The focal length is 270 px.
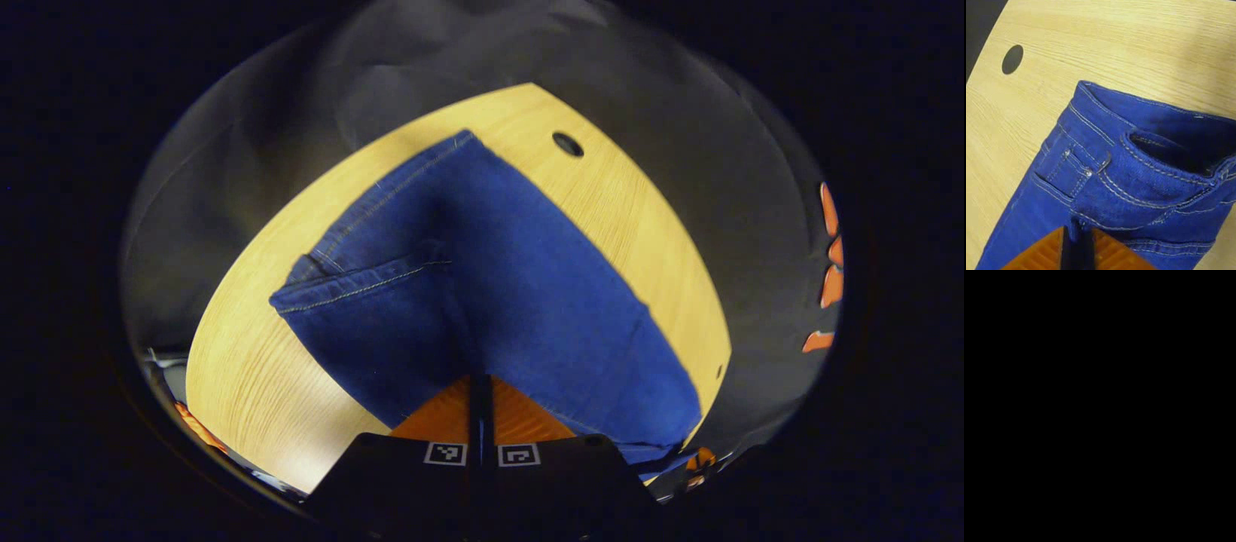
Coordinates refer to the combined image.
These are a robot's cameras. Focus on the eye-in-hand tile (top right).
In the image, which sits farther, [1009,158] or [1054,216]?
[1009,158]

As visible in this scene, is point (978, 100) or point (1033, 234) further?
point (978, 100)

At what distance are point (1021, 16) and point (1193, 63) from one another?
1.122ft

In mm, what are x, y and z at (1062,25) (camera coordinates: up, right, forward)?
(169, -51, 332)

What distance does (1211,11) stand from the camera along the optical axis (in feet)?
0.679

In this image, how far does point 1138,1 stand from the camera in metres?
0.260

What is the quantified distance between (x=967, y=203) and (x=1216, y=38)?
0.453 m

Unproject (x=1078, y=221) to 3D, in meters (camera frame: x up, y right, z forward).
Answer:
(-0.056, -0.012, 0.145)

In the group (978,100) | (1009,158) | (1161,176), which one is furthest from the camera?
(978,100)

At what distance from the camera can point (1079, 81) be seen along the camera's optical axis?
281 millimetres

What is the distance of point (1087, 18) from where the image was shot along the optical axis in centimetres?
30.5

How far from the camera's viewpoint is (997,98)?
1.307 ft

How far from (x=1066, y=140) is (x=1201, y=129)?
5.55 inches

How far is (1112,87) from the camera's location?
10.36 inches

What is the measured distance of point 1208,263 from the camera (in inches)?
6.89

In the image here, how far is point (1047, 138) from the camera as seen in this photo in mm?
295

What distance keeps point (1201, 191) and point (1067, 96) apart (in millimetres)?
205
